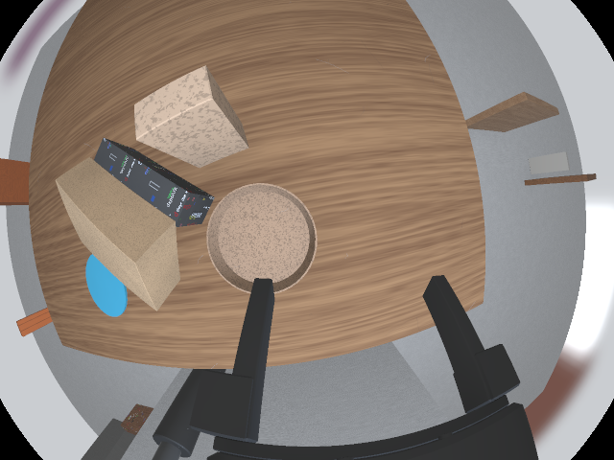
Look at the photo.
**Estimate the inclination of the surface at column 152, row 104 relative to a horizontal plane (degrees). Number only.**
0

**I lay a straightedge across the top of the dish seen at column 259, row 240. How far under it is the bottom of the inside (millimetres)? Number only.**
17

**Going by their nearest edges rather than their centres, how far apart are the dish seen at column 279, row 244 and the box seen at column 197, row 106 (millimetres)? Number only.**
40

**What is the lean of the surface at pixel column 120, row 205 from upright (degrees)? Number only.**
39

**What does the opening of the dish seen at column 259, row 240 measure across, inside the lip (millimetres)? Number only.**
102

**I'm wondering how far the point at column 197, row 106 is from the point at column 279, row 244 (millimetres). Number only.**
146

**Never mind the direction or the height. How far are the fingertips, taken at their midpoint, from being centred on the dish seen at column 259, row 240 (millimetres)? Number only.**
70

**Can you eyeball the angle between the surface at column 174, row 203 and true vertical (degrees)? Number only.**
90

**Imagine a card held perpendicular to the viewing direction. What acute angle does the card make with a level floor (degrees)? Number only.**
5

